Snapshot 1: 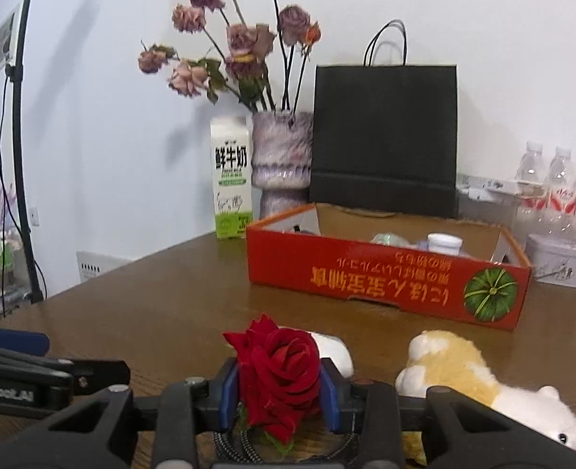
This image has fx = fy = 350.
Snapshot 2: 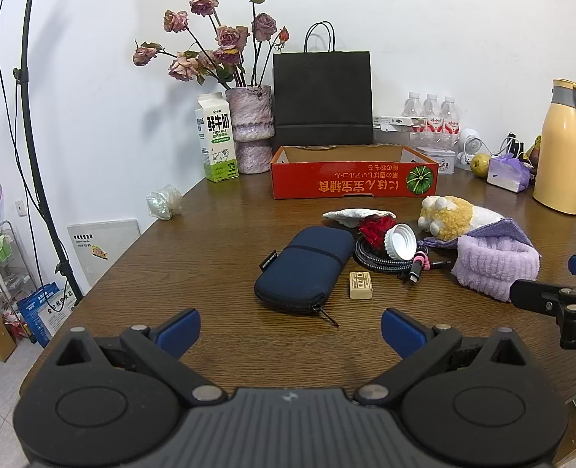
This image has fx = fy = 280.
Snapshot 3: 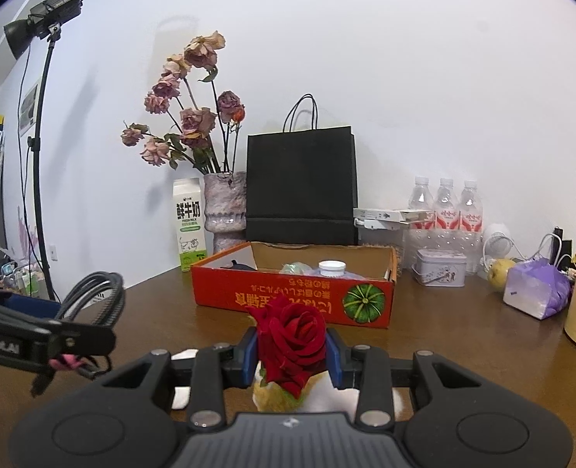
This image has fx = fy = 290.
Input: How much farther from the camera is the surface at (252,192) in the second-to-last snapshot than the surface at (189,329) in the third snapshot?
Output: 21.5 cm
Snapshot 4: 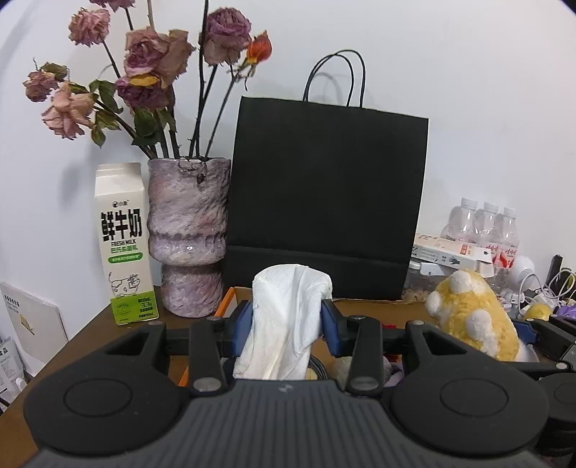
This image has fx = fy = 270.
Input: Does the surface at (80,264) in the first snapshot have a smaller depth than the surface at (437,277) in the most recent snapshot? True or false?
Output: false
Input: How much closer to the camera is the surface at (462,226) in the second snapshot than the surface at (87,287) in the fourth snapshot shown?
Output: 21.8 cm
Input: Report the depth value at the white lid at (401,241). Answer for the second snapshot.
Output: 30.1 cm
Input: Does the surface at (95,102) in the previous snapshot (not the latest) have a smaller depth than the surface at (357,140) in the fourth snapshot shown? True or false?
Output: false
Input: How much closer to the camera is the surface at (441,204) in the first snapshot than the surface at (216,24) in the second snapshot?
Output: 13.7 cm
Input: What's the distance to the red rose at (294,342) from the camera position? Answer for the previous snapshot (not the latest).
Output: 12.3 cm
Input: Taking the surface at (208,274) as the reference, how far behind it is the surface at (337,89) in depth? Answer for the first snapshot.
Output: 10.3 cm
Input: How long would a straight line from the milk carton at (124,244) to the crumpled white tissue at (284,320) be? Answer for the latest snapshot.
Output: 28.6 cm
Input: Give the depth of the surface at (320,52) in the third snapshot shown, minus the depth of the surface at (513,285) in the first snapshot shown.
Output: 36.9 cm
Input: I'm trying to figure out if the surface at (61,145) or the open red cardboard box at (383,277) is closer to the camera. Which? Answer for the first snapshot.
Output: the open red cardboard box at (383,277)
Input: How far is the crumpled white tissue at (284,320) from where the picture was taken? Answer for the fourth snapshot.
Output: 13.6 cm
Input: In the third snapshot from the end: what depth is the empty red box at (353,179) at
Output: 51.4 cm
